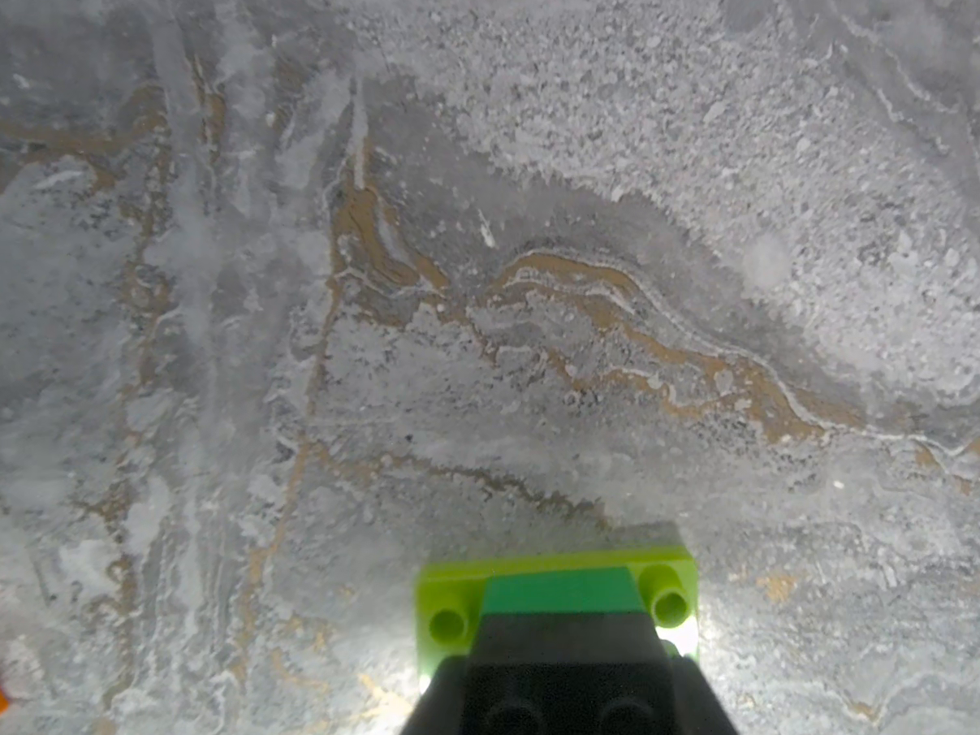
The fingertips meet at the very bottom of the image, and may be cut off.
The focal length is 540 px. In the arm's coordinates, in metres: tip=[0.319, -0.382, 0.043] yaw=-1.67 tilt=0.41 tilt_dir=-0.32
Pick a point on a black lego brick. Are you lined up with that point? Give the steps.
Black lego brick: pixel (567, 732)
Going straight down, the gripper lands at: (571, 690)
Gap right in the picture ≈ -0.002 m
Gap up in the picture ≈ 0.003 m
Picture right, in the arm's axes = (cos(yaw), sin(yaw)) = (cos(-1.67), sin(-1.67)) = (-0.099, -0.995)
Picture up, in the arm's axes = (-sin(yaw), cos(yaw)) = (0.995, -0.099)
Move = gap right · picture right + gap up · picture up = -0.002 · (-0.099, -0.995) + 0.003 · (0.995, -0.099) = (0.003, 0.002) m
Goal = tip + move = (0.319, -0.382) + (0.003, 0.002) = (0.322, -0.380) m
Distance to move = √(0.003² + 0.002²) = 0.004 m
Lined up (within 0.02 m)? 0.004 < 0.02, so yes
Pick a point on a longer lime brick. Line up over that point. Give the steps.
Longer lime brick: pixel (671, 587)
Going straight down, the gripper lands at: (571, 690)
Gap right in the picture ≈ 0.023 m
Gap up in the picture ≈ 0.008 m
Picture right, in the arm's axes = (cos(yaw), sin(yaw)) = (cos(-1.67), sin(-1.67)) = (-0.099, -0.995)
Picture up, in the arm's axes = (-sin(yaw), cos(yaw)) = (0.995, -0.099)
Move = gap right · picture right + gap up · picture up = 0.023 · (-0.099, -0.995) + 0.008 · (0.995, -0.099) = (0.006, -0.024) m
Goal = tip + move = (0.319, -0.382) + (0.006, -0.024) = (0.325, -0.406) m
Distance to move = √(0.006² + (-0.024)²) = 0.025 m
Lined up to begin with (within 0.02 m)? 0.025 ≥ 0.02, so no
